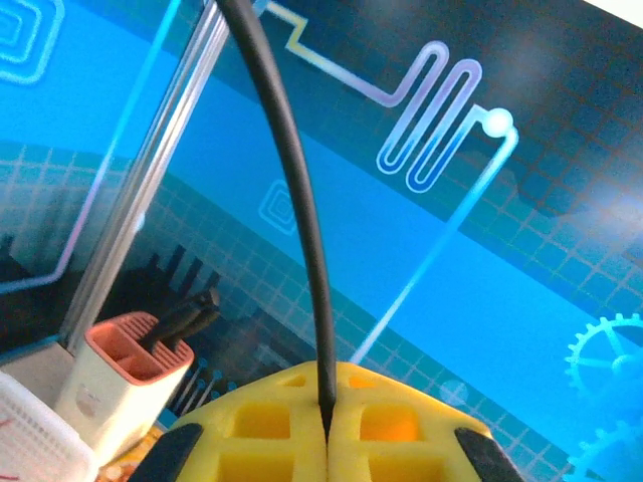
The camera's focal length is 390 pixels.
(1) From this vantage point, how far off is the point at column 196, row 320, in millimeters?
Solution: ~578 mm.
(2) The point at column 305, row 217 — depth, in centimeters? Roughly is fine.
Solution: ~6 cm.
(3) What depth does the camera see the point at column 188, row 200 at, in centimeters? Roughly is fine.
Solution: ~71 cm.
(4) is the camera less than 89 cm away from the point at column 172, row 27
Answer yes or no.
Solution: Yes.
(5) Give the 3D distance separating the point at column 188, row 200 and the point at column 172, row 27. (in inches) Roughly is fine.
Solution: ~11 in.
